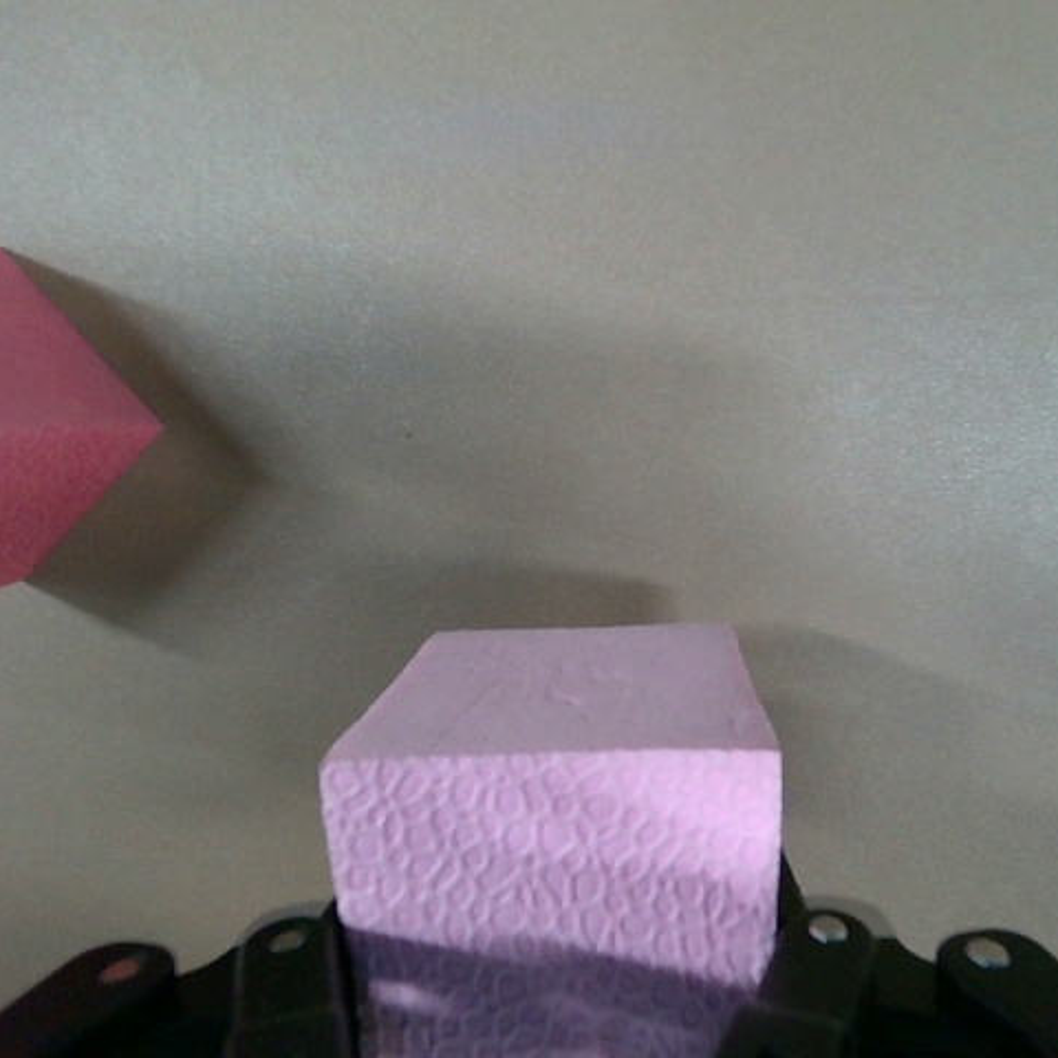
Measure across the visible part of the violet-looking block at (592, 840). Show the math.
Physical size ≈ 5.9 cm
Edge pixels: (329, 840), (779, 840)
Size in the image = 779 - 329 = 450 px
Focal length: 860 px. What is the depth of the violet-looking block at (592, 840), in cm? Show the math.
Depth = focal length * physical size / size in the image = 860 * 5.9 / 450 = 11.3 cm
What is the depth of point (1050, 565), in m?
0.190
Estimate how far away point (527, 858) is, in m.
0.112
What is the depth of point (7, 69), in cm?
19.9
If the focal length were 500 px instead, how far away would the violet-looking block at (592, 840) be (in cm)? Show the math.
Depth = focal length * physical size / size in the image = 500 * 5.9 / 450 = 6.6 cm
